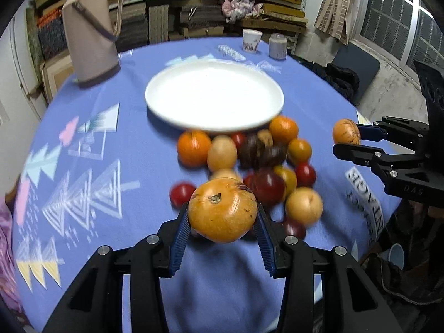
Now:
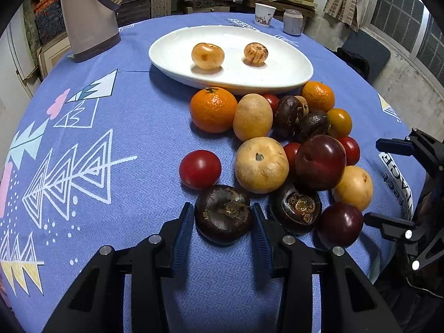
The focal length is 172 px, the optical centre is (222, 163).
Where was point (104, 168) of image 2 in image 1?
[115, 190]
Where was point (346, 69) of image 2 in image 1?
[326, 91]
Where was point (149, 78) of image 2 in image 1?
[147, 115]
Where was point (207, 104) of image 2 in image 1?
[188, 147]
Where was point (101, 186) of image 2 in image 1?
[114, 203]
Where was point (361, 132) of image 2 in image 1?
[327, 155]
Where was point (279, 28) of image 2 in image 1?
[265, 52]
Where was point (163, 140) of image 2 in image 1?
[158, 171]
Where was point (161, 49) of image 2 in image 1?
[155, 90]
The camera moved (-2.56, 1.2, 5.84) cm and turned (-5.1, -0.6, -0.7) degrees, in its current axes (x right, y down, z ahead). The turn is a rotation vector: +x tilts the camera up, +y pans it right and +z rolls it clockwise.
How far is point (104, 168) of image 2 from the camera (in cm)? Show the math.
Same point in image 1: (115, 190)
Lens distortion: too large to triangulate
Estimated depth ~ 13.6 cm
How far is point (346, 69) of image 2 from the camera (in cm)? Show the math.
Same point in image 1: (326, 91)
Lens distortion: too large to triangulate
Estimated depth ~ 32.2 cm
